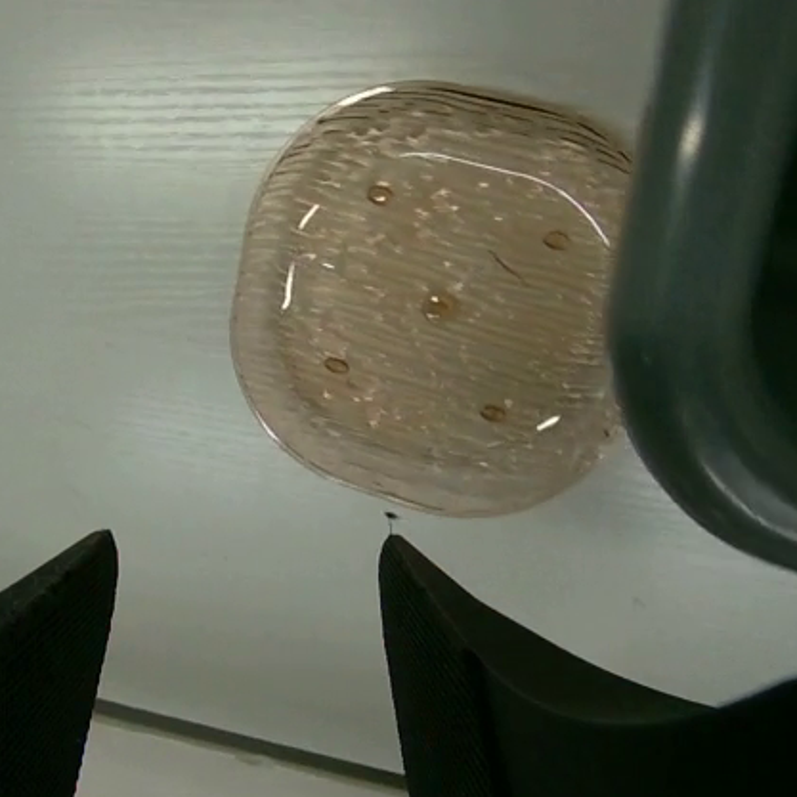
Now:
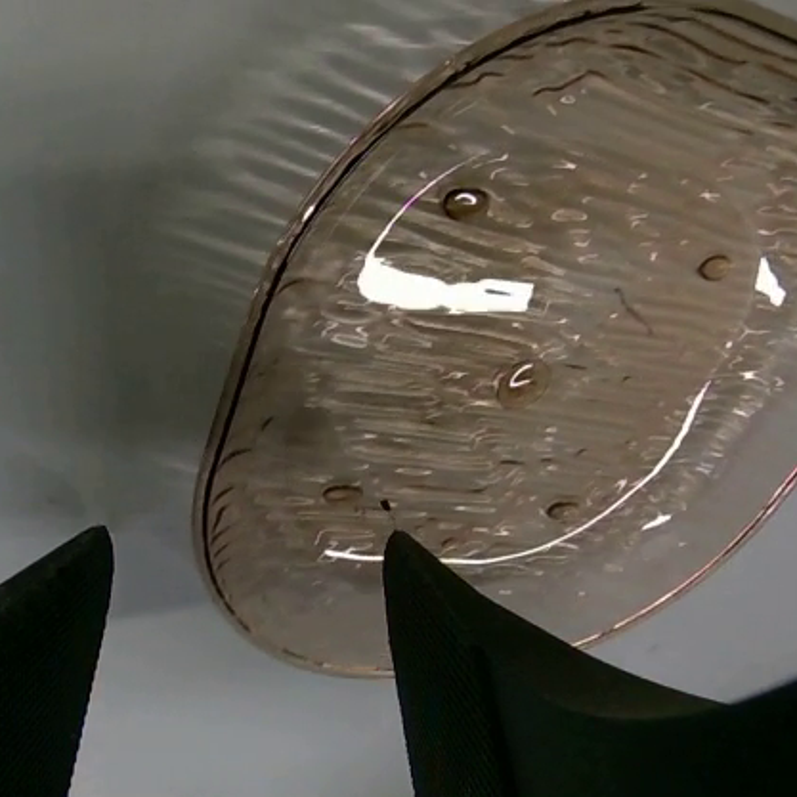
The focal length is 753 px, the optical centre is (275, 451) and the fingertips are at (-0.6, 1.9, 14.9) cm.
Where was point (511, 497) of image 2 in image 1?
[451, 398]
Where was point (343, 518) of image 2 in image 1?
[335, 386]
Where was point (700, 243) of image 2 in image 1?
[539, 223]
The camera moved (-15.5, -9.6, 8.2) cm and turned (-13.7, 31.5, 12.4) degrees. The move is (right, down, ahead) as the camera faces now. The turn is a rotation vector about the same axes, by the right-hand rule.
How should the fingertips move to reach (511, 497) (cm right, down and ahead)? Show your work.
Same point in image 1: (451, 398)
Lens distortion: small
With the camera's turn undone = (451, 398) rotated by (13.7, -31.5, -12.4) degrees = (-14, 210)
Parallax in x = -14 - 511 = -525 px
Pixels from centre = -14 - 275 = -289 px
Depth = (focal length × move right - pixels from centre × move ahead) / parallax = (753 × (-15.5) - (-289) × 8.2) / (-525) = (-11671.5 - (-2369.8)) / (-525) = -9301.7 / (-525) = 17.7 cm
Right of the camera = (x - centre x) × depth / focal length = (511 - 275) × 17.7 / 753 = 5.5 cm
Down from the camera = (y - centre y) × depth / focal length = (497 - 451) × 17.7 / 753 = 1.1 cm
Offset = (right, down, depth) - fingertips = (5.5, 1.1, 17.7) - (-0.6, 1.9, 14.9) = (6.1, -0.8, 2.8) cm
Between the fingers? no
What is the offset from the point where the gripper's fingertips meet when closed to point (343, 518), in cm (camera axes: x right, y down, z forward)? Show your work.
Same point in image 1: (335, 386)
Lens distortion: small
With the camera's turn undone = (335, 386) rotated by (13.7, -31.5, -12.4) degrees = (-158, 210)
Parallax in x = -158 - 343 = -501 px
Pixels from centre = -158 - 275 = -433 px
Depth = (focal length × move right - pixels from centre × move ahead) / parallax = (753 × (-15.5) - (-433) × 8.2) / (-501) = (-11671.5 - (-3550.6)) / (-501) = -8120.9 / (-501) = 16.2 cm
Right of the camera = (x - centre x) × depth / focal length = (343 - 275) × 16.2 / 753 = 1.5 cm
Down from the camera = (y - centre y) × depth / focal length = (518 - 451) × 16.2 / 753 = 1.4 cm
Offset = (right, down, depth) - fingertips = (1.5, 1.4, 16.2) - (-0.6, 1.9, 14.9) = (2.1, -0.5, 1.3) cm
Between the fingers? maybe
